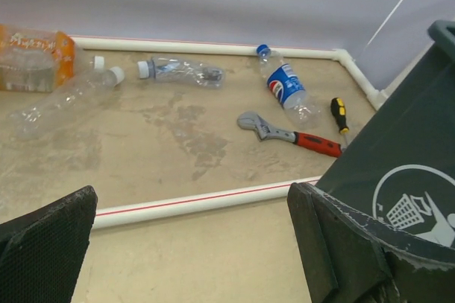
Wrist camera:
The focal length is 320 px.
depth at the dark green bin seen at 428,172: 343 mm
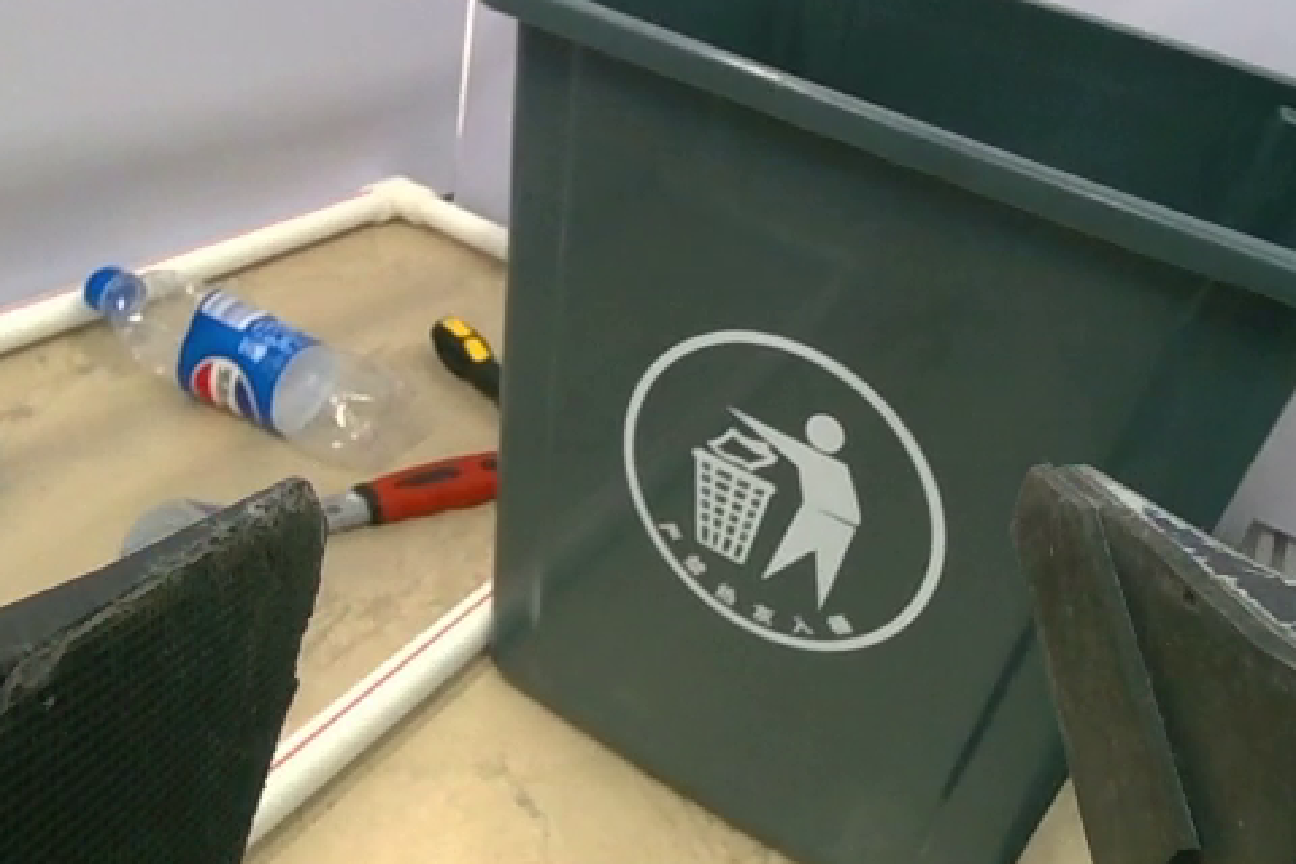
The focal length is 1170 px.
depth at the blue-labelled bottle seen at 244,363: 687 mm
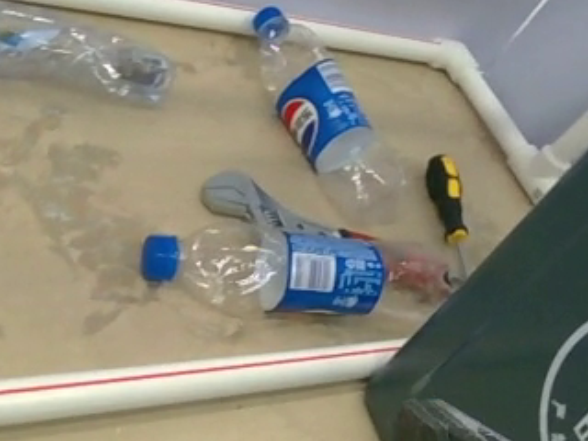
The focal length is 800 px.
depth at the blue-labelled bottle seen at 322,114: 682 mm
